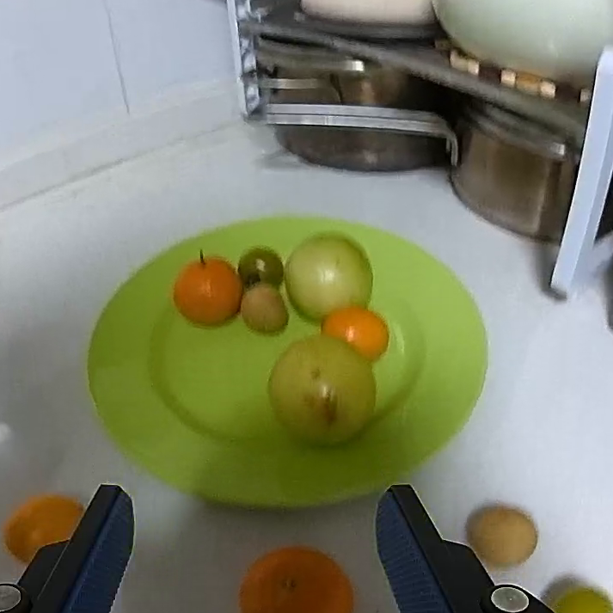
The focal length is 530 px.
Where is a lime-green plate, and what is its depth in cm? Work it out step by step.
Position in the image: (177, 391)
Opposite edges: (88, 362), (486, 362)
Size in the image = 486 - 88 = 398 px
True size ≈ 21.3 cm
Depth = focal length × true size / size in the image = 530 × 21.3 / 398 = 28.4 cm
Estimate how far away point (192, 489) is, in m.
0.22
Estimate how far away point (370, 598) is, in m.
0.20
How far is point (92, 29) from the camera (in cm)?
42.9
